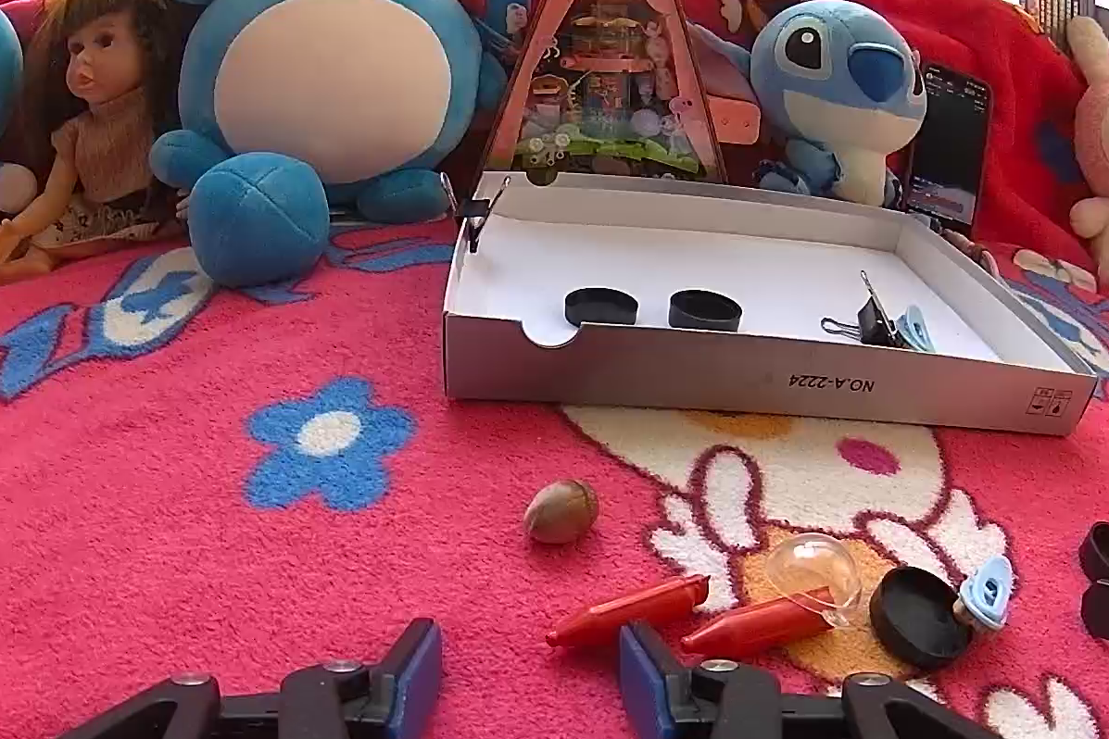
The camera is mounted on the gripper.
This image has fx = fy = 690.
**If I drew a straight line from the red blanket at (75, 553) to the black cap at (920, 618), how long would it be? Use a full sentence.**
The vector from the red blanket to the black cap has a length of 261mm.

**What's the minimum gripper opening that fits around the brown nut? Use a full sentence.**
The width across the brown nut works out to 21mm.

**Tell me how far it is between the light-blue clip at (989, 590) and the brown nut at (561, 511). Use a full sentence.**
The straight-line distance between the light-blue clip and the brown nut is 139mm.

